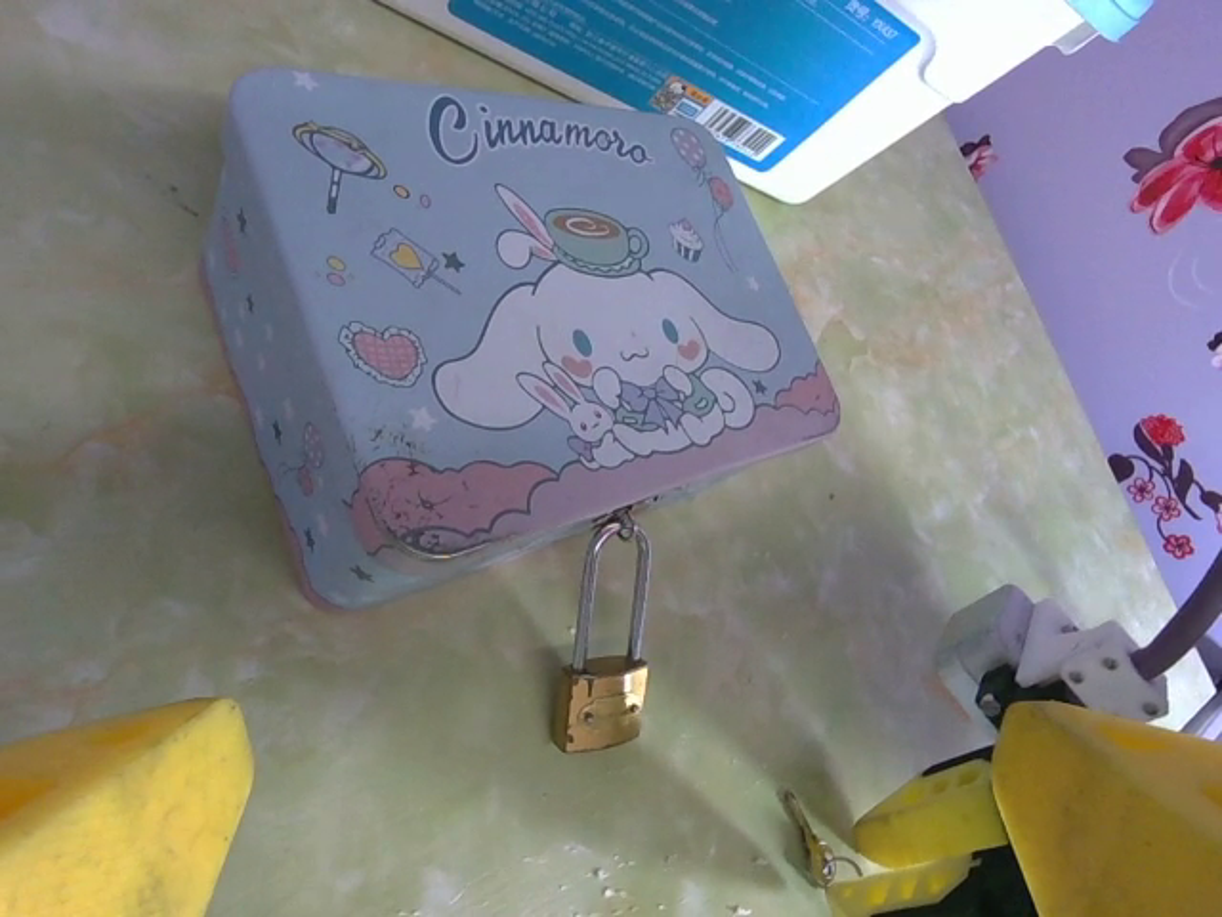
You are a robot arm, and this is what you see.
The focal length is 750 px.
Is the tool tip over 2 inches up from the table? yes
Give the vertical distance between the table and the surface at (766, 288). 2.9 inches
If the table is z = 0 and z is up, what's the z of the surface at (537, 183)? 3.0 inches
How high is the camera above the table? 8.8 inches
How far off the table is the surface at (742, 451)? 2.9 inches
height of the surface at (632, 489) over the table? 2.9 inches
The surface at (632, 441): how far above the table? 2.9 inches
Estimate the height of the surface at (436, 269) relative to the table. 2.9 inches
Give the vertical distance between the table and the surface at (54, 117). 0.0 inches
